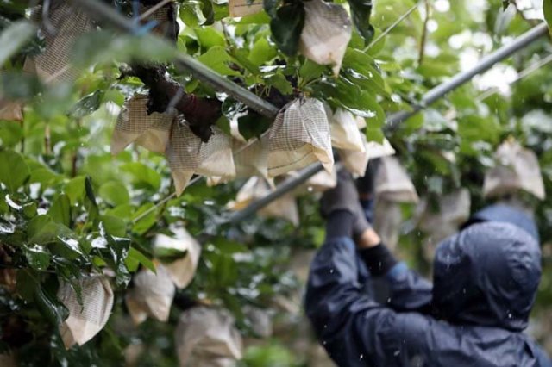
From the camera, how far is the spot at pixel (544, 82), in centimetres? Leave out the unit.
431.2

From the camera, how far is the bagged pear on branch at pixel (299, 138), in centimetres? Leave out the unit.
282.2

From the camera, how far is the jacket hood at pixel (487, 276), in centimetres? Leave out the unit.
334.8

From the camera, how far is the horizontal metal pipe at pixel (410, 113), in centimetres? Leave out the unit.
351.2

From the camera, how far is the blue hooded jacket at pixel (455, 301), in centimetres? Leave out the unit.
338.6

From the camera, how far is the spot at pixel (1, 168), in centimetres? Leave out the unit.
309.9

